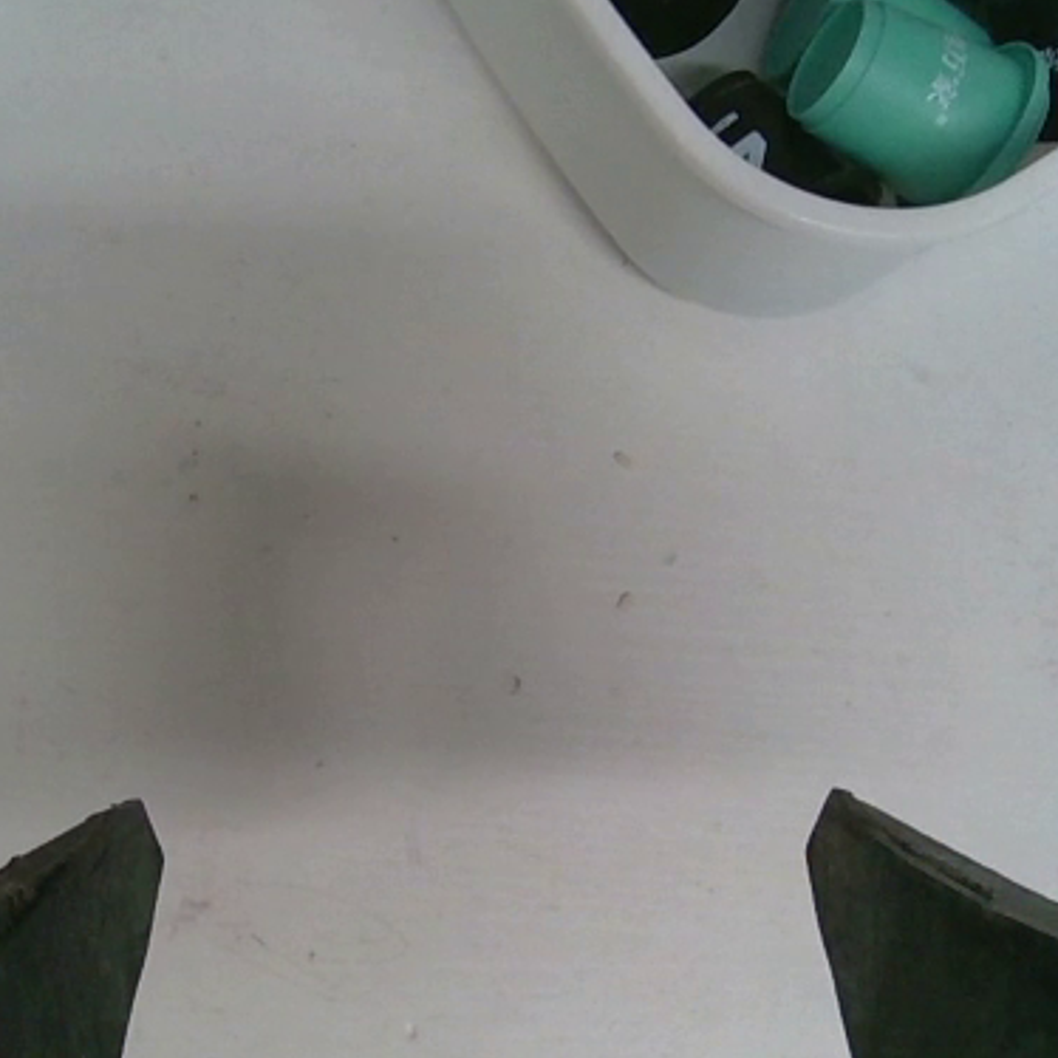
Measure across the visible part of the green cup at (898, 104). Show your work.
True size ≈ 4.7 cm
Edges: (795, 75), (1029, 141)
Size in pixels = √((1029 - 795)² + (141 - 75)²) = 243 px
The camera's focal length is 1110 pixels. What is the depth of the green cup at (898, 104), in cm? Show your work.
Distance from the camera = focal length · true size / size in pixels = 1110 · 4.7 / 243 = 21.5 cm
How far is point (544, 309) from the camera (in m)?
0.251
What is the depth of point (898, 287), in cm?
26.0
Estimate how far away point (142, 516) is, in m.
0.239
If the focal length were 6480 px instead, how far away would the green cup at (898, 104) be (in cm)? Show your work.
Distance from the camera = focal length · true size / size in pixels = 6480 · 4.7 / 243 = 125.3 cm
